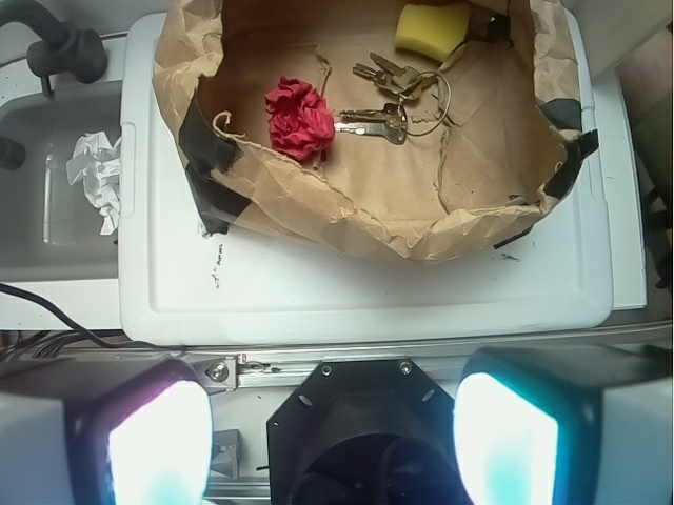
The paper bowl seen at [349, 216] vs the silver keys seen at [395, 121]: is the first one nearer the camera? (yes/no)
Yes
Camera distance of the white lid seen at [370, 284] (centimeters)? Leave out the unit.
28.7
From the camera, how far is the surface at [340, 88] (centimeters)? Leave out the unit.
29.7
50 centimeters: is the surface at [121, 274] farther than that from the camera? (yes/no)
No
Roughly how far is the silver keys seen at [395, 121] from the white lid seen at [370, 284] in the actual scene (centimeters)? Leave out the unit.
14.0
